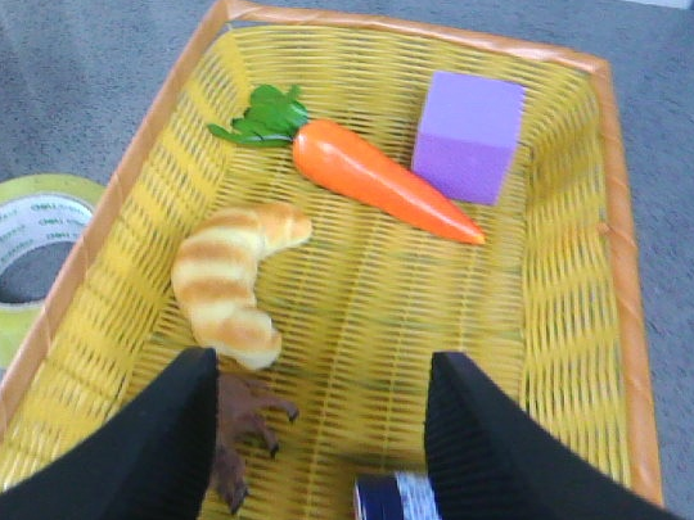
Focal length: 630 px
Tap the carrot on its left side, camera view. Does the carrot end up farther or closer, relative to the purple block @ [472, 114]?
closer
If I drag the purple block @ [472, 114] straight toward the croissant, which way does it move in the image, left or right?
left
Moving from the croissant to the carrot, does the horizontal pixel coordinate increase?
yes
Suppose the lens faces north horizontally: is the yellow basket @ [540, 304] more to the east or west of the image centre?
east
